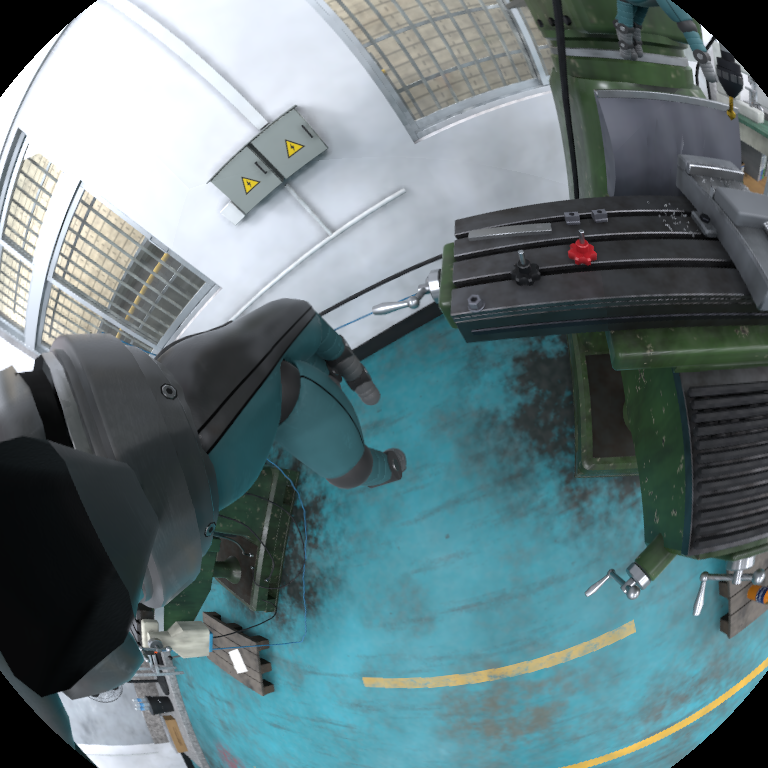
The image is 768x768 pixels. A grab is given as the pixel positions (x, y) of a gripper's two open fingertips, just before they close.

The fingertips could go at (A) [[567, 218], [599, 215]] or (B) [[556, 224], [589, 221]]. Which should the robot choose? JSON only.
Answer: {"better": "B", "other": "blocked"}

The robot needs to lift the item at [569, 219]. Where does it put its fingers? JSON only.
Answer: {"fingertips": [[558, 214], [588, 227]]}

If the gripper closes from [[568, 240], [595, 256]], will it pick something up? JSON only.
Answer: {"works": true}

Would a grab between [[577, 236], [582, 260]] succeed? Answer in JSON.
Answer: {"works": true}

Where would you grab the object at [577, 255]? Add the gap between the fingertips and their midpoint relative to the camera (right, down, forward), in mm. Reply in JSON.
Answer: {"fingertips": [[565, 245], [599, 249]], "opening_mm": 53, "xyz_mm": [285, -196, 314]}

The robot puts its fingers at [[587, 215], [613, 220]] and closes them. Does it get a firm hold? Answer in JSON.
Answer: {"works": true}

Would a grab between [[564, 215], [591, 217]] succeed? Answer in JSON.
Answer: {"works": false, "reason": "finger_hits_object"}

